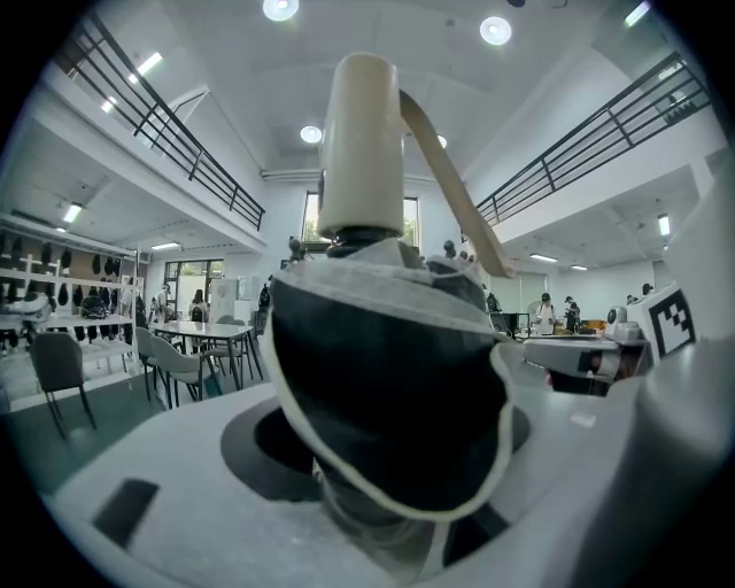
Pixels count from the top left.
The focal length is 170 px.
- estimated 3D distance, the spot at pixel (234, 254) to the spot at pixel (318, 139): 142.4 in.
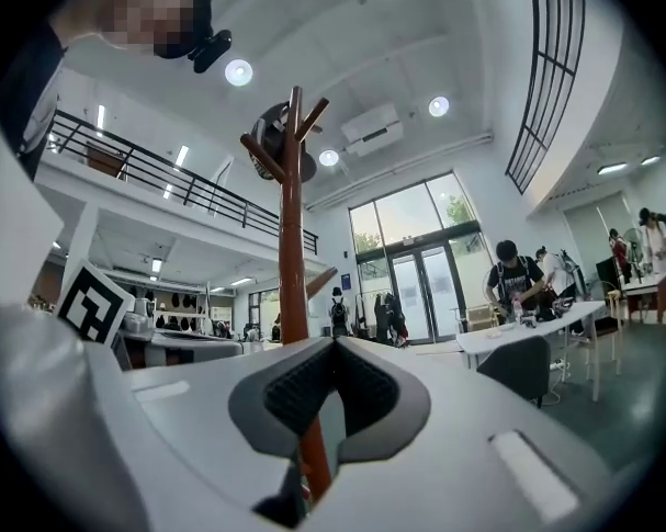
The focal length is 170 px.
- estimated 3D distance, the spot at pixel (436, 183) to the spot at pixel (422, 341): 162.8 in.
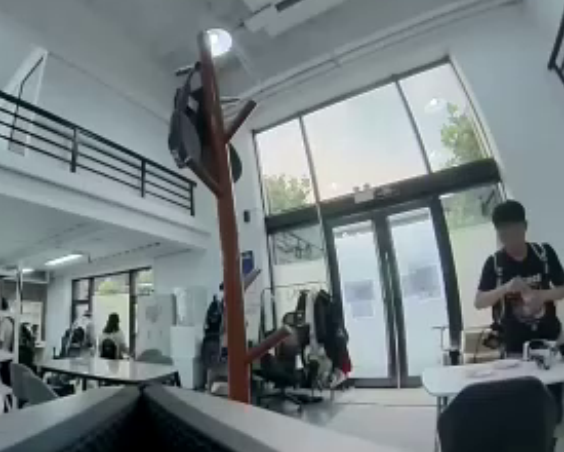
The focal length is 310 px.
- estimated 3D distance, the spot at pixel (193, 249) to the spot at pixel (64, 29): 158.4 in.
